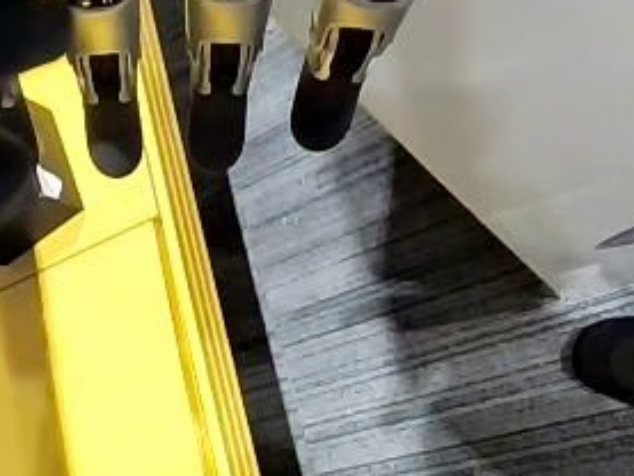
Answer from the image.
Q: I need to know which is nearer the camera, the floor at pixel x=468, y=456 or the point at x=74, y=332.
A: The point at x=74, y=332.
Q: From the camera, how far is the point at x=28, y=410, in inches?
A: About 15.9 in.
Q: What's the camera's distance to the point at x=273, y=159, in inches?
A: About 27.0 in.
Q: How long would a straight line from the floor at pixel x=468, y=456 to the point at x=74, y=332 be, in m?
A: About 0.339 m.
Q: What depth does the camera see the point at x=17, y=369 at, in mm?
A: About 410 mm.
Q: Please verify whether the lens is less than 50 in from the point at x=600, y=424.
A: Yes.
